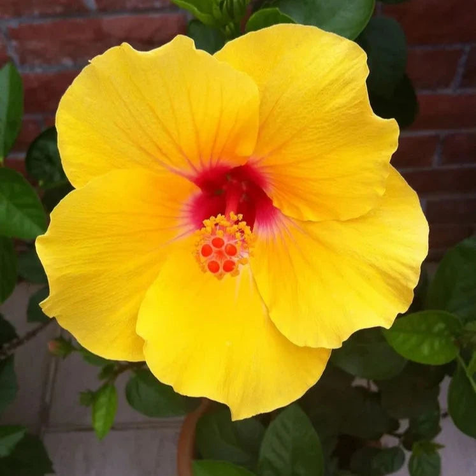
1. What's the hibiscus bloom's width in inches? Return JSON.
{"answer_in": 5.7}
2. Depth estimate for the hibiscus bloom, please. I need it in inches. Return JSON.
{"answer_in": 14.3}
